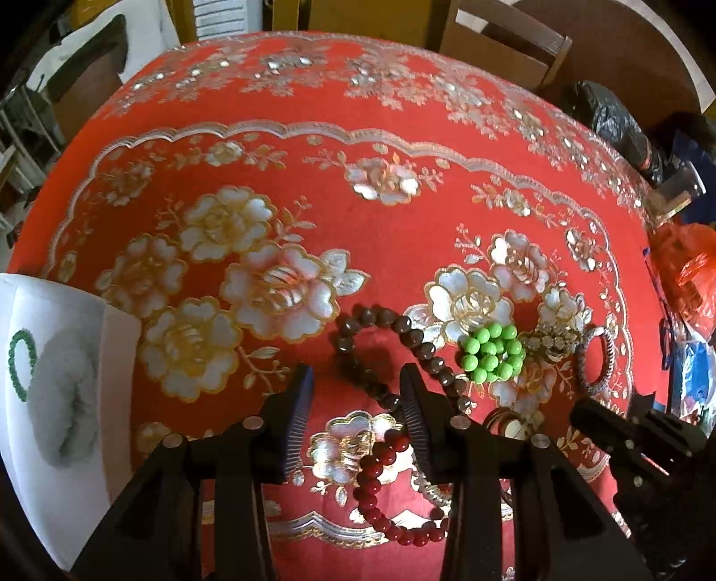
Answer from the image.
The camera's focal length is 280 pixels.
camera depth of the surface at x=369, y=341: 14.1 cm
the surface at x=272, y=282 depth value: 14.2 cm
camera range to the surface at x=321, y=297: 14.4 cm
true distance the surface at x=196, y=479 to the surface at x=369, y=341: 10.4 cm
